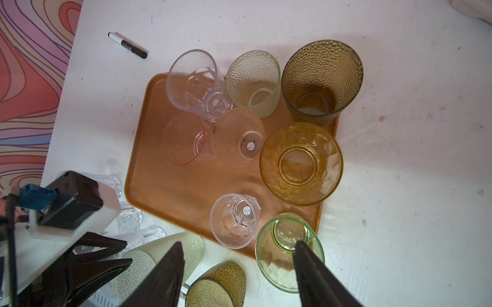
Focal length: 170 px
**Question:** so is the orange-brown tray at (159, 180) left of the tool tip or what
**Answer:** Yes

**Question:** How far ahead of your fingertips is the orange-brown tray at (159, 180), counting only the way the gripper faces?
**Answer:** 0.23 metres along the approach axis.

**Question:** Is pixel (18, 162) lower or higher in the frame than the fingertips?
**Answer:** Pixel (18, 162) is higher in the frame.

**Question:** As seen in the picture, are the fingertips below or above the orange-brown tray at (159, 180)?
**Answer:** The fingertips appear below the orange-brown tray at (159, 180) in the picture.

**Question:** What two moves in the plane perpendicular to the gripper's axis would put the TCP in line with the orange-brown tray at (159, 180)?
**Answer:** It's 0.15 metres left and 0.12 metres down in the gripper's frame.

